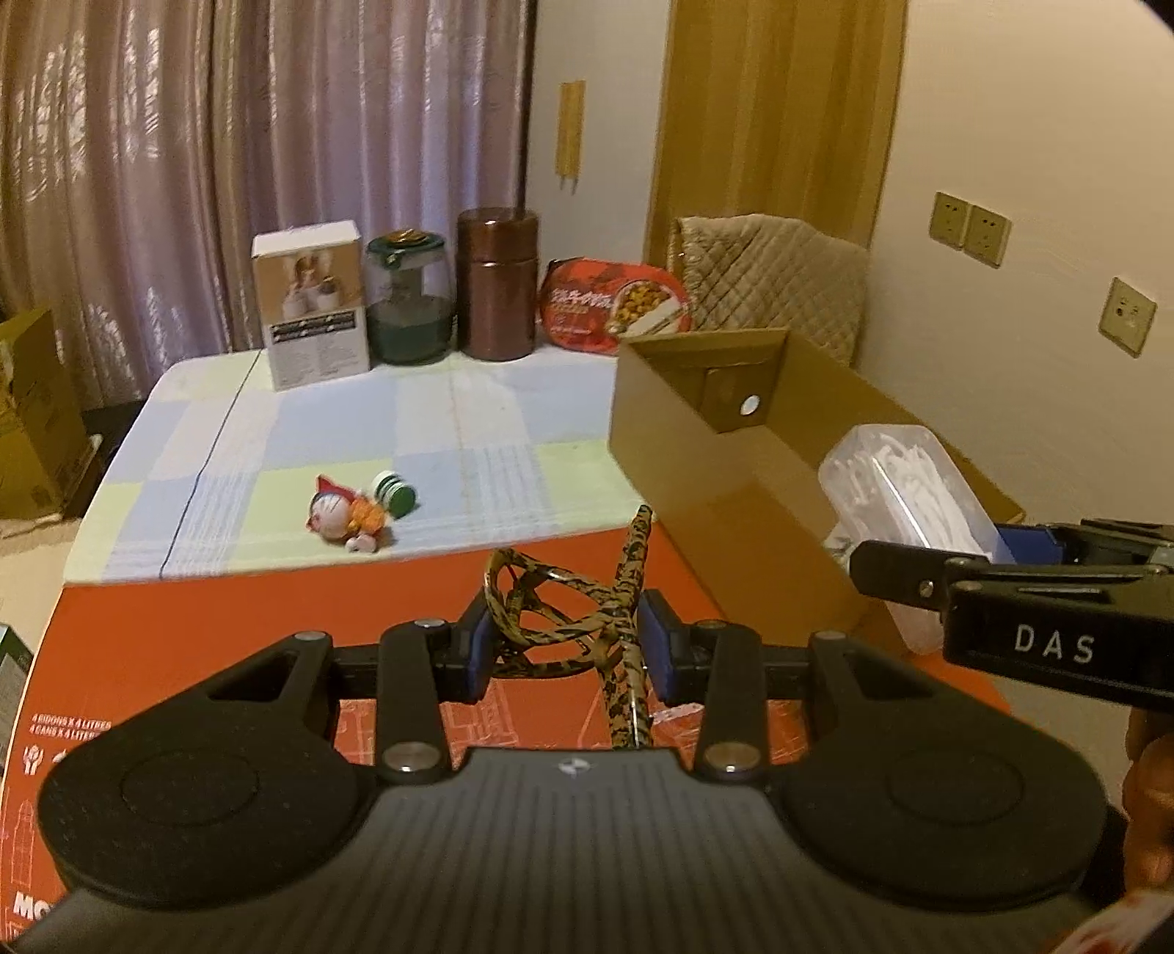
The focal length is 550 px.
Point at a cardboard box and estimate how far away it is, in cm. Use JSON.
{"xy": [307, 273], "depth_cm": 56.0}
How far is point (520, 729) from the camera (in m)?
0.323
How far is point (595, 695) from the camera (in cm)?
34.7
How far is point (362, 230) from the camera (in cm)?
134.7
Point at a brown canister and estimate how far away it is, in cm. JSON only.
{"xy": [495, 240], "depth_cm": 63.2}
